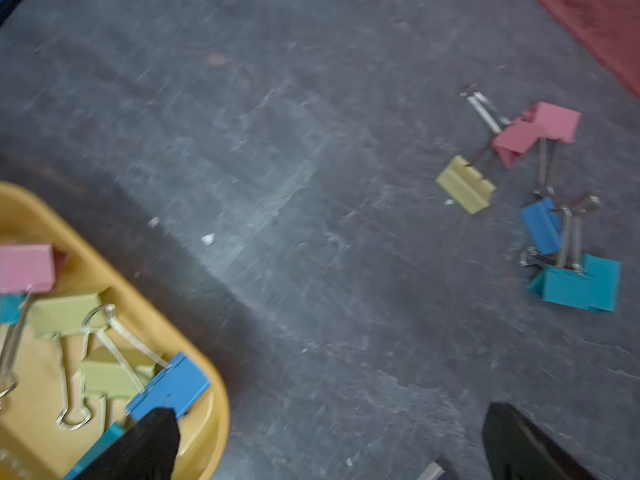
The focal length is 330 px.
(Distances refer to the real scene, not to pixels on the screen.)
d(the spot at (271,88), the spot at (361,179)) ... 12cm
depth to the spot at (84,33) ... 32cm
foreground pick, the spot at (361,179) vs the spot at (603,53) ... the spot at (361,179)
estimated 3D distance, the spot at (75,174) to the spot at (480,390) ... 42cm
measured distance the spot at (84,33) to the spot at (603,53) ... 60cm
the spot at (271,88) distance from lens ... 34cm
